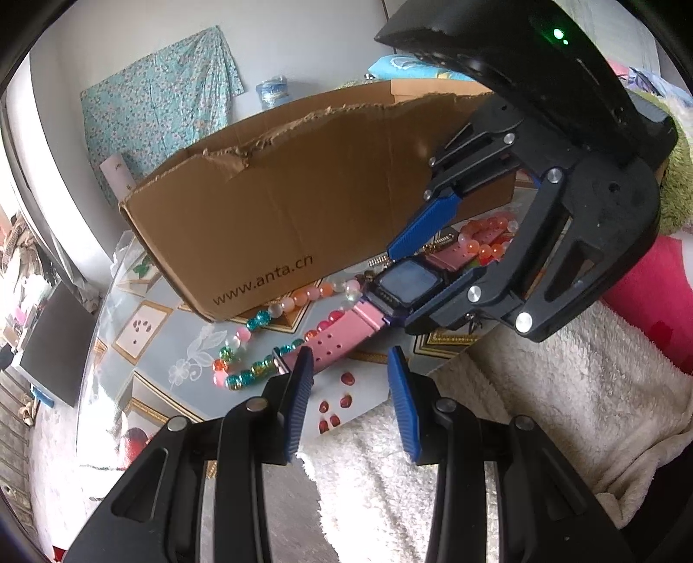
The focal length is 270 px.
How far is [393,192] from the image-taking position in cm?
19.2

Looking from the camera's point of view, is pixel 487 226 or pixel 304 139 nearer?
pixel 304 139

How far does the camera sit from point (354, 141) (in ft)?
0.50

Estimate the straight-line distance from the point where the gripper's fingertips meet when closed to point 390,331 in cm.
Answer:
4.2

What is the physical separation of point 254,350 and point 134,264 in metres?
0.33

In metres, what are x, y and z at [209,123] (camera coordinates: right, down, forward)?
(-1.064, -1.305, 1.570)

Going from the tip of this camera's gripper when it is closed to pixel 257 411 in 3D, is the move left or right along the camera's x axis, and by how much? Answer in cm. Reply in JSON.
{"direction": "left", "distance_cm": 2.7}

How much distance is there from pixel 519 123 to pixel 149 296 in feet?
1.16

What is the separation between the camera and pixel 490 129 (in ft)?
0.33

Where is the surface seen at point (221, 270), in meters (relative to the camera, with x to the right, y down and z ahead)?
(-0.087, -0.014, 0.171)

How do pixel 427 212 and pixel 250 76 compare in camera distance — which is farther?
pixel 250 76

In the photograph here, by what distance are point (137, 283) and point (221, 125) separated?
1.99 metres

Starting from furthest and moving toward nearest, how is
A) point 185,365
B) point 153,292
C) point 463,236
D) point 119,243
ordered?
point 119,243, point 153,292, point 463,236, point 185,365

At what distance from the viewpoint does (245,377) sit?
0.479 feet

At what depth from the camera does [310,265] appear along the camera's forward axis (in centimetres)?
20.2

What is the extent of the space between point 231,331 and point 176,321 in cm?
7.1

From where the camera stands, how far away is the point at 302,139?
5.46 inches

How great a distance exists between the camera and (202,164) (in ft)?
0.40

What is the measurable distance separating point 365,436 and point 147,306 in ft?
0.84

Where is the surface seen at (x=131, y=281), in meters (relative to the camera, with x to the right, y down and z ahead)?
(-0.304, -0.013, 0.285)

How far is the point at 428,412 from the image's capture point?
77 millimetres

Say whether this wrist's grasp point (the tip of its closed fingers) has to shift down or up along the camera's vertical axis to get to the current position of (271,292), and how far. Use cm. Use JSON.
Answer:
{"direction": "up", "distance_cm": 3.4}

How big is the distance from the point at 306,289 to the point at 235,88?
7.272 ft

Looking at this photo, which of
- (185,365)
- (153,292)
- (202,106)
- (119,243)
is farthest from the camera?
(202,106)

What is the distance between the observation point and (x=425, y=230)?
0.501 feet

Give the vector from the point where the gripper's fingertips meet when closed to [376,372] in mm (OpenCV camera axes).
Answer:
(17, 11, 13)

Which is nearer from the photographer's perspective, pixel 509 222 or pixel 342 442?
pixel 342 442
